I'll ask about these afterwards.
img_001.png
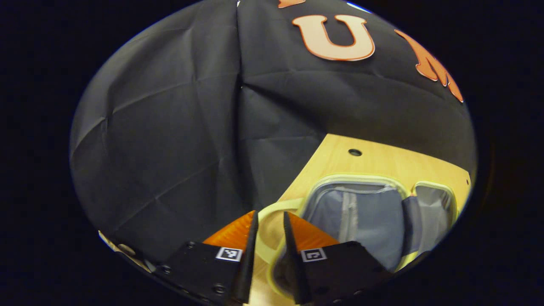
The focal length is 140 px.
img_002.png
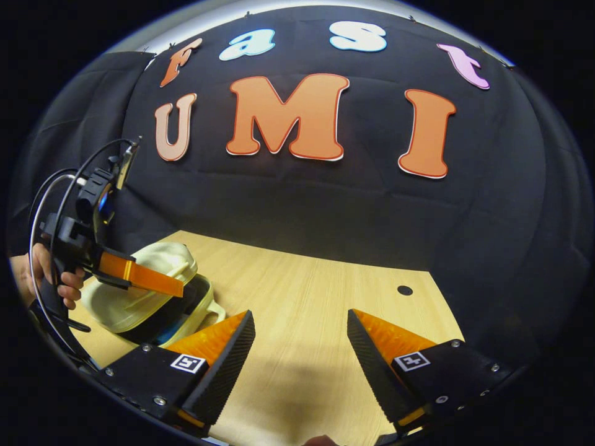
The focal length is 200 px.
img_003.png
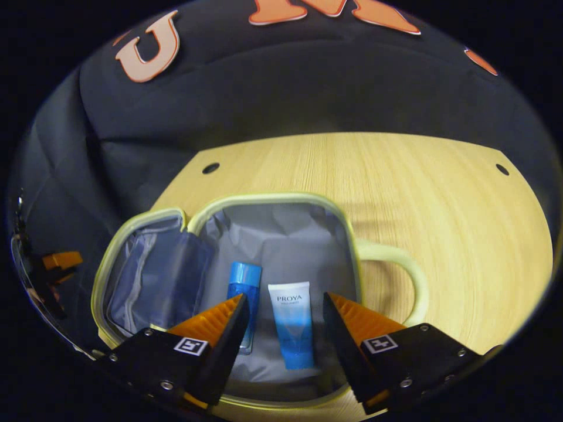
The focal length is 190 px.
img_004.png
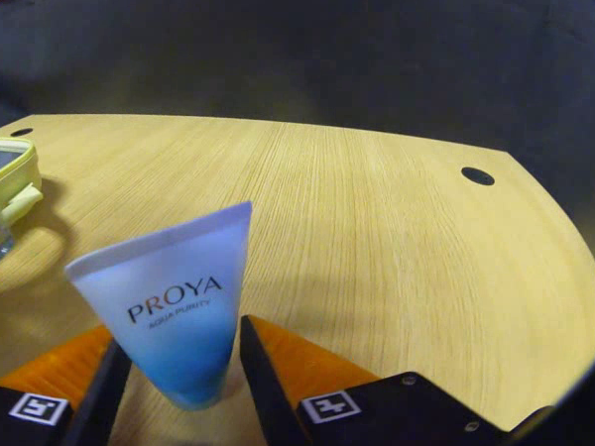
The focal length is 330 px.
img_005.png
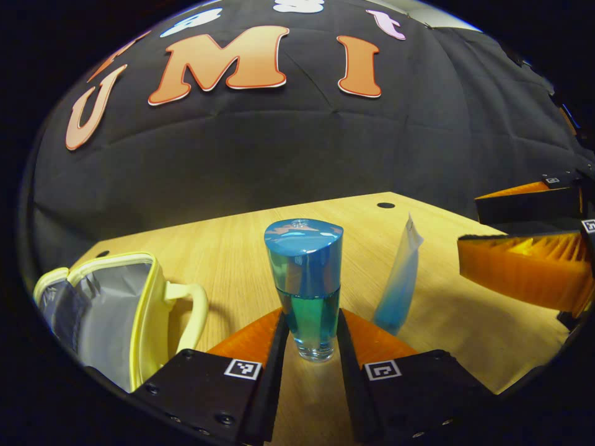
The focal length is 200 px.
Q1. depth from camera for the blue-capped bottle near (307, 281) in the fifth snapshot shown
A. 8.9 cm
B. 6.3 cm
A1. A

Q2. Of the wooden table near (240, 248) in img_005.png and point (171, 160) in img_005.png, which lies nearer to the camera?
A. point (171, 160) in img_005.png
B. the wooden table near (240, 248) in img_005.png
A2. B

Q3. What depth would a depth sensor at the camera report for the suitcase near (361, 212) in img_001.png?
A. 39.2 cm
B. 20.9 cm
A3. B

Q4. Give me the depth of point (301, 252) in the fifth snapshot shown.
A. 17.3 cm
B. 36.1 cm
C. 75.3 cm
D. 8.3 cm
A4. D

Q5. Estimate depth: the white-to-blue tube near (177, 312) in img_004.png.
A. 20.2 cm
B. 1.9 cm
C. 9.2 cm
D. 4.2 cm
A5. C

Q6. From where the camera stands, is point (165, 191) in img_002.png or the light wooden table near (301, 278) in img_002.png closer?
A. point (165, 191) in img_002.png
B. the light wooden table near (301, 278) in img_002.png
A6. B

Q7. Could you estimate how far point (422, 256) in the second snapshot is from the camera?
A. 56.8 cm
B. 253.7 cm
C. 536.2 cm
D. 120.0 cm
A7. A

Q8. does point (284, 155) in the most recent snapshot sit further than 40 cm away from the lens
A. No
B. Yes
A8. B

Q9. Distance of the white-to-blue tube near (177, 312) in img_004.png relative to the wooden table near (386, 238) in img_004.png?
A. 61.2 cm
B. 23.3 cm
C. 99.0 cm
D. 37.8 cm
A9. B

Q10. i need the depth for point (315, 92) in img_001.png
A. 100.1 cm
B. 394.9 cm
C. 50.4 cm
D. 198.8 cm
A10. C

